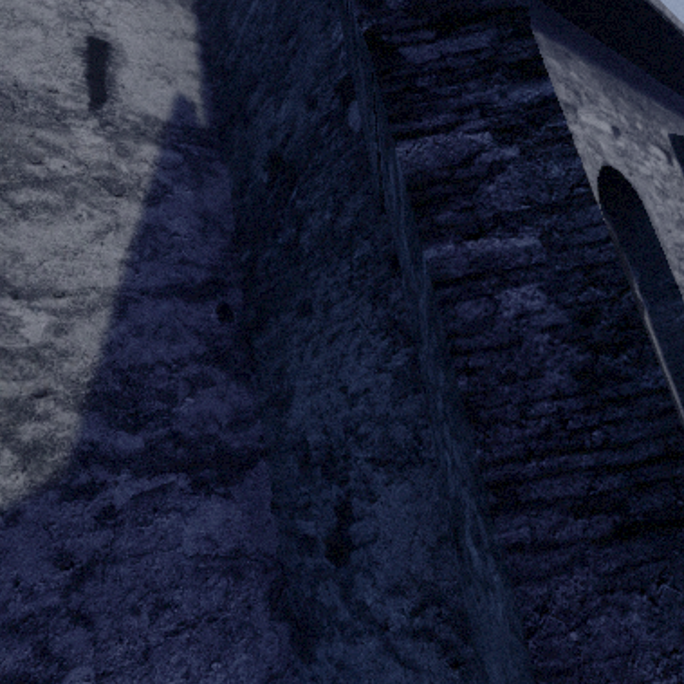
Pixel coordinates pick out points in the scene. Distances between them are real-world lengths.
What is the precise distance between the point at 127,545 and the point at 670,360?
14.6ft

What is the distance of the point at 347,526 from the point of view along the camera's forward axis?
12.5ft

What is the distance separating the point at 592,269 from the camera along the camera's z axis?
5.90 ft

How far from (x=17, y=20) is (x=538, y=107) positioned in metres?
4.70

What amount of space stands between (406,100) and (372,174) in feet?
4.69

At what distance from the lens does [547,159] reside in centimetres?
193

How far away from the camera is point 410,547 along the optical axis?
130 inches

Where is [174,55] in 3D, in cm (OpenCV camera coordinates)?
(-158, -277, 561)

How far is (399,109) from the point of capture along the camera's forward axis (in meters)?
2.07

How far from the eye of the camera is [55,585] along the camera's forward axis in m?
3.74

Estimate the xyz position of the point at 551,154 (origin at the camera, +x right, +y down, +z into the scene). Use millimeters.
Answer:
(747, -669, 1939)

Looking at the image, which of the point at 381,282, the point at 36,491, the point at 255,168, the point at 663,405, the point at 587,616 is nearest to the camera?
the point at 587,616

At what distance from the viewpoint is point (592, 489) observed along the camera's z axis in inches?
63.5

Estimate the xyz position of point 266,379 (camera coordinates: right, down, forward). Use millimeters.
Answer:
(-579, 289, 4768)

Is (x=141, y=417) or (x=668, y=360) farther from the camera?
(x=668, y=360)

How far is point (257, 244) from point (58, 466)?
216cm

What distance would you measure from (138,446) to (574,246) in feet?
11.2

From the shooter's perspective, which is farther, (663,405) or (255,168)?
(255,168)

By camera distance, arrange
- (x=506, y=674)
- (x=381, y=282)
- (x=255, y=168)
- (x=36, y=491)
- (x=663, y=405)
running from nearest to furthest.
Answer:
1. (x=663, y=405)
2. (x=506, y=674)
3. (x=381, y=282)
4. (x=36, y=491)
5. (x=255, y=168)

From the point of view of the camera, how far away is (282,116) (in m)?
4.61

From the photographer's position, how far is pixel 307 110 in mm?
4287

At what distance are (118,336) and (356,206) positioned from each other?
6.61 feet

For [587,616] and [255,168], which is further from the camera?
[255,168]
